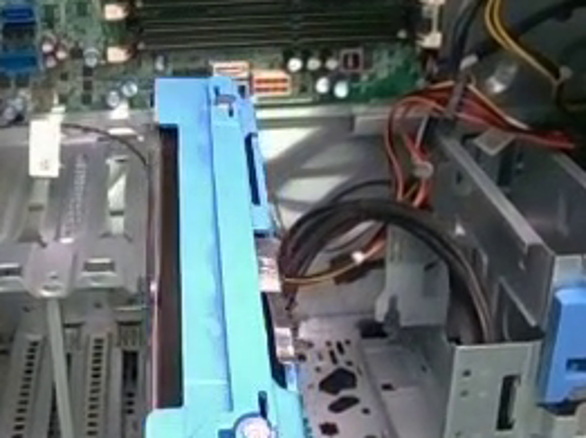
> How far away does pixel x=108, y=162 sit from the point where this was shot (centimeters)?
It's about 42.8 cm away.
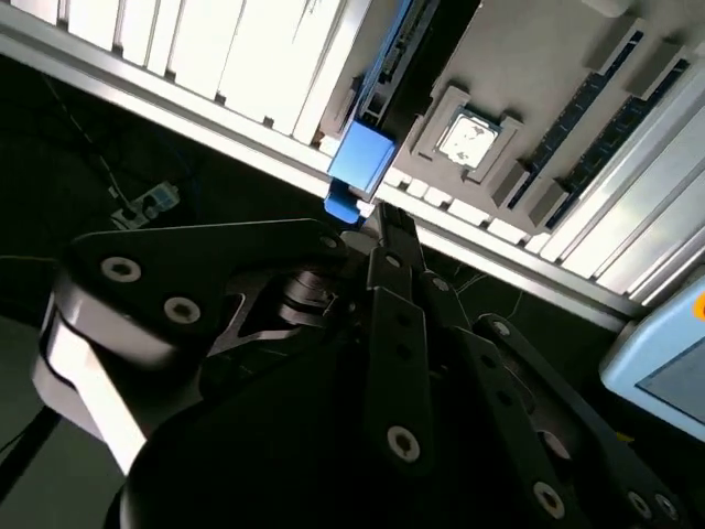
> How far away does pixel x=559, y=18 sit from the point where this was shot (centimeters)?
It's about 28.8 cm away.
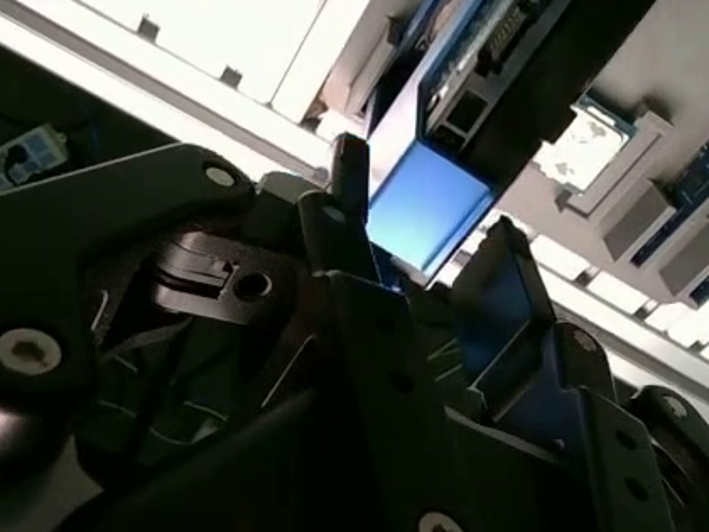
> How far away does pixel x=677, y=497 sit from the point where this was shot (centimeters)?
It's about 10.4 cm away.
